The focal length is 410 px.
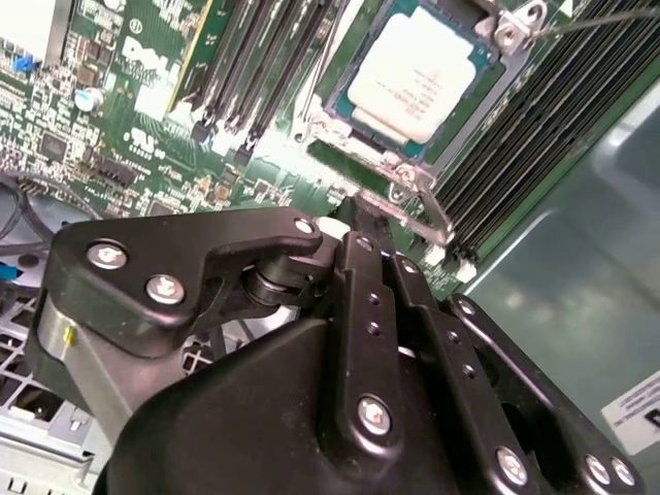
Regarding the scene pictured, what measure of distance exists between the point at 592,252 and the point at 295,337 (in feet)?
0.474

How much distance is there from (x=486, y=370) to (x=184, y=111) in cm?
15.0

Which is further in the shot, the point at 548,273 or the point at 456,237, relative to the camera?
the point at 456,237

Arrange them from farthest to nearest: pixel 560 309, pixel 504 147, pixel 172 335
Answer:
pixel 504 147 → pixel 560 309 → pixel 172 335

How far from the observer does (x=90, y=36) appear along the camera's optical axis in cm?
17.5

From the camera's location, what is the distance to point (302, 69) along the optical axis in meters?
0.177

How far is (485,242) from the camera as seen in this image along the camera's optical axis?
0.217 m

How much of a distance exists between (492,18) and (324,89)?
74 millimetres

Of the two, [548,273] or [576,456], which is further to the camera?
[548,273]

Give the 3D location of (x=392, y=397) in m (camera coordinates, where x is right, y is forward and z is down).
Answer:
(0.011, 0.070, 0.026)

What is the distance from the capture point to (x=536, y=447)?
0.307 feet

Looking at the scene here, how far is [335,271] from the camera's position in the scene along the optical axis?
114 millimetres

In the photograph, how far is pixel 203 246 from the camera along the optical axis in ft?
0.294

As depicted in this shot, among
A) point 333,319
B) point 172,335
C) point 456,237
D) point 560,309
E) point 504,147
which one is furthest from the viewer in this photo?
point 456,237

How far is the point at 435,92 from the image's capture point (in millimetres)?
174

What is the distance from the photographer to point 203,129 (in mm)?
176

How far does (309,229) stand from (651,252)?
12.5 cm

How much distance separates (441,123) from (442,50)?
30 mm

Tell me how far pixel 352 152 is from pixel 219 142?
61mm

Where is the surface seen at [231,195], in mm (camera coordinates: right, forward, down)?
(-51, 213, -25)

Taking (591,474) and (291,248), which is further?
(291,248)

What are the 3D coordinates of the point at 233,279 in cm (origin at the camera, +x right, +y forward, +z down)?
(-2.5, 10.7, 0.9)

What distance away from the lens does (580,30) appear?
16.6 centimetres
